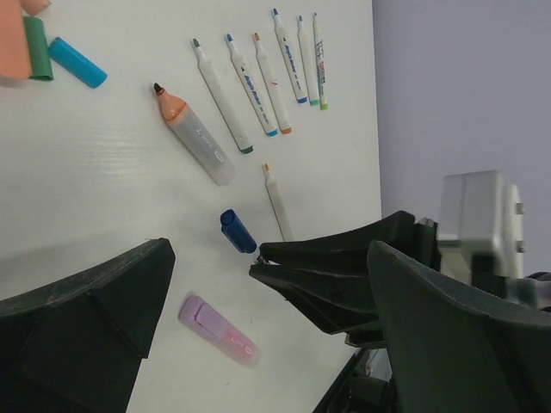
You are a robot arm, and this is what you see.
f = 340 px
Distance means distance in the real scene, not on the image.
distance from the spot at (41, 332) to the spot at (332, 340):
51.2 cm
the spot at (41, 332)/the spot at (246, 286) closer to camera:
the spot at (41, 332)
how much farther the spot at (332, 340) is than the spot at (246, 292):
18.5 cm
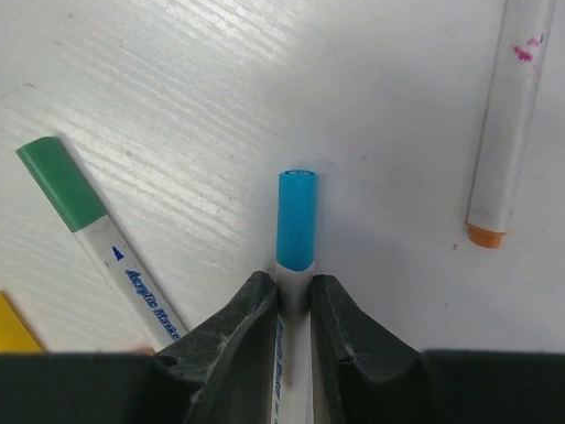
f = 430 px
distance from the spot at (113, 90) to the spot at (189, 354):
9.5 cm
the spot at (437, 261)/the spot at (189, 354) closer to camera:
the spot at (189, 354)
